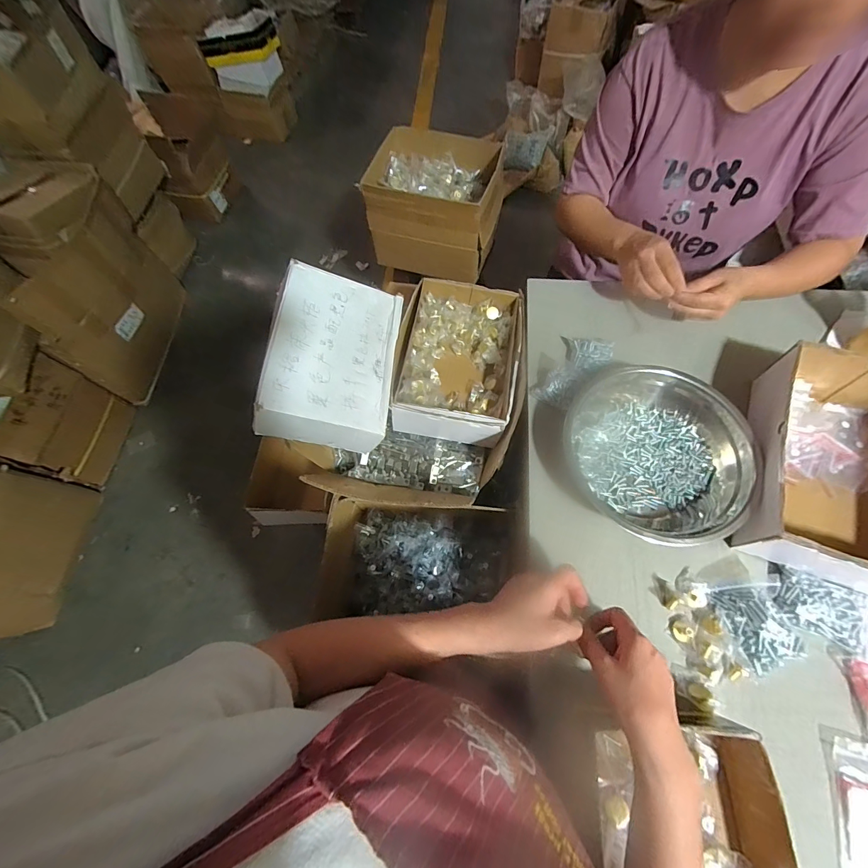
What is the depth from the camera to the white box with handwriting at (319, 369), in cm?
64.7
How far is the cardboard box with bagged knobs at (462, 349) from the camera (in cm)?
71.7
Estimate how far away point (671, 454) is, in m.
0.516
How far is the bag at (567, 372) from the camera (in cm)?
62.6
